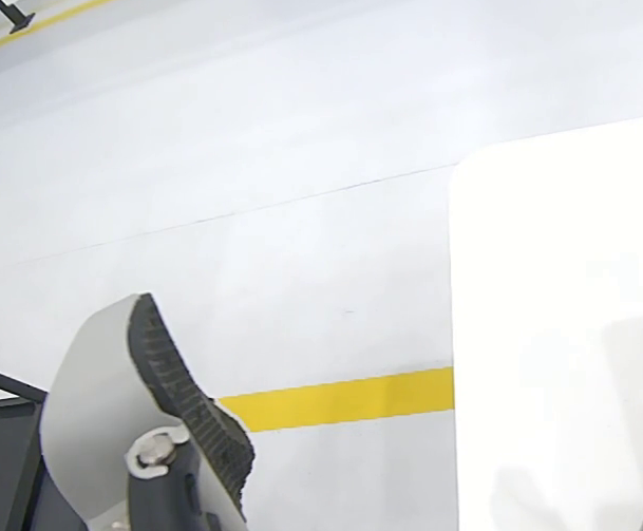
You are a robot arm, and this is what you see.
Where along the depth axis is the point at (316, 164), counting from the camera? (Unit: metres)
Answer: Roughly 1.577 metres.
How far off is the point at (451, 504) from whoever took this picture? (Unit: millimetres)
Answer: Roughly 913 millimetres.
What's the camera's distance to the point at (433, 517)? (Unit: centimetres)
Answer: Roughly 91.2 centimetres.
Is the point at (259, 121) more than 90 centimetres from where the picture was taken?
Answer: Yep.
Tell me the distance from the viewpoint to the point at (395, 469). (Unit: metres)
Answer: Roughly 0.996 metres.
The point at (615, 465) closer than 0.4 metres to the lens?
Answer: Yep.
